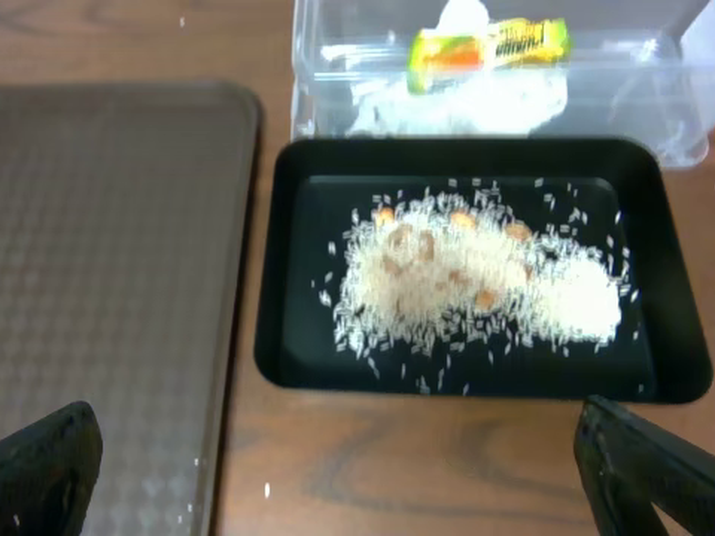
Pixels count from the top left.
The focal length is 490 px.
Operator: Checking: how far is the point at [595, 334] from my camera right now, in cm? Format: JSON
Robot: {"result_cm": 33.7}
Operator: From the camera, how far is the point at [629, 469], in cm? Format: JSON
Robot: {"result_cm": 8.2}
Operator: How far from the camera would you say the point at [660, 52] is, in cm? Format: JSON
Robot: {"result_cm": 41.1}
Operator: Give me the direct distance from the point at [629, 469] to the point at [660, 52]. Use cm. Format: JSON
Robot: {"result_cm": 44.1}
Operator: How far from the camera would you say the point at [29, 411] is, in cm? Format: JSON
Robot: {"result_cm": 32.1}
Operator: Less than 92 centimeters between the lens and the point at [194, 104]? Format: JSON
Robot: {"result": true}
Operator: how about the point at [78, 125], is it farther than 97 centimeters from the camera
Format: JSON
Robot: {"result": false}
